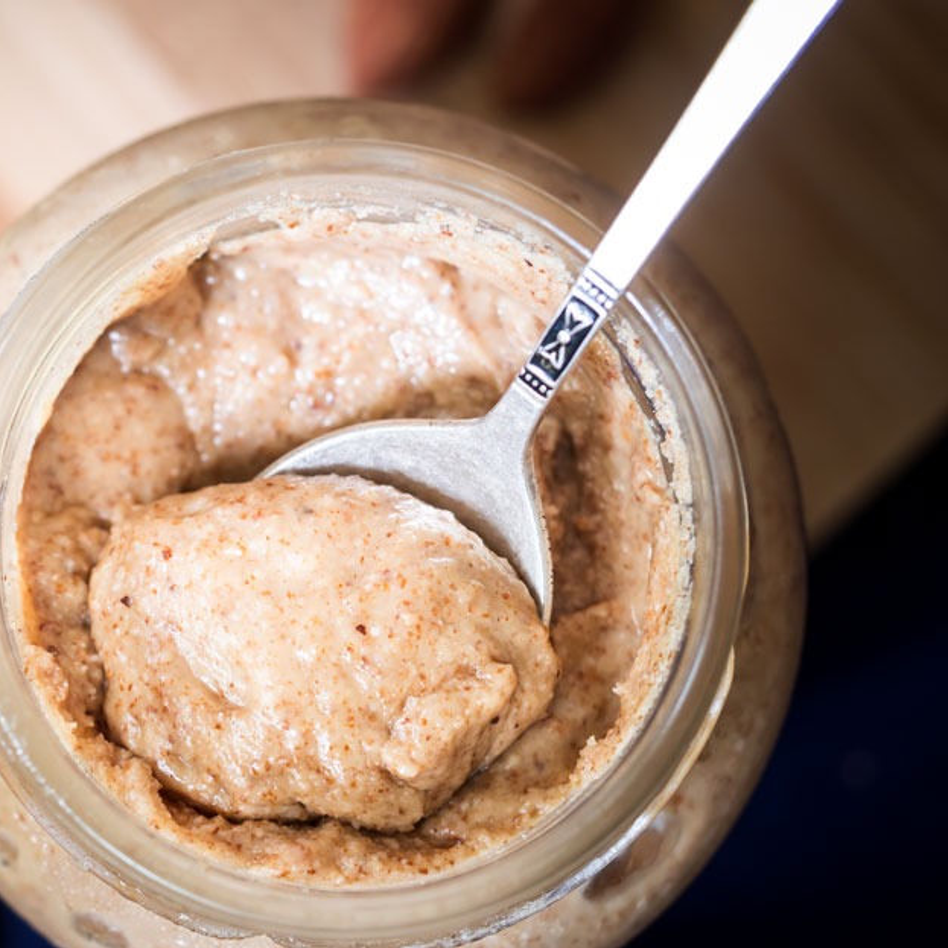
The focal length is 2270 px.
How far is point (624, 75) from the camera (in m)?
0.249
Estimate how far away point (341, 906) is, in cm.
17.6
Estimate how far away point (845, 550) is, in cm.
27.0
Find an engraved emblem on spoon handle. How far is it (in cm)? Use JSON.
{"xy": [568, 334], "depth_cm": 18.1}
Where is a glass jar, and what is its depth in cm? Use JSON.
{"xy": [203, 897], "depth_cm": 17.6}
